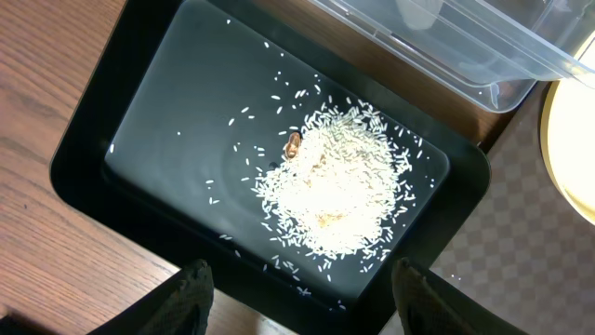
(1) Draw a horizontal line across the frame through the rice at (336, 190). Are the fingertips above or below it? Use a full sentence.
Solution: In the frame, the fingertips are below the rice at (336, 190).
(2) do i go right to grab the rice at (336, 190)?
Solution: Yes.
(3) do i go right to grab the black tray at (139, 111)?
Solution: No.
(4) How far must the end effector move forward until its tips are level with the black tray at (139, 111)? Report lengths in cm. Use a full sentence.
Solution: The approach-axis offset between the TCP and the black tray at (139, 111) is 17 cm.
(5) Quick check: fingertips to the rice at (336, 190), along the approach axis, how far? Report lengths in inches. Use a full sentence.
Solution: The approach depth from the fingertips to the rice at (336, 190) is about 6 in.
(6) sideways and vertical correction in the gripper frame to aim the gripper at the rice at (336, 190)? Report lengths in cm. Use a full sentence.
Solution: To center the rice at (336, 190) on the tool axis, the gripper moves 3 cm to the right and 5 cm down.
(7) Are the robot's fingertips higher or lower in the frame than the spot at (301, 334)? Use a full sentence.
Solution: In the frame, the robot's fingertips appear higher than the spot at (301, 334).
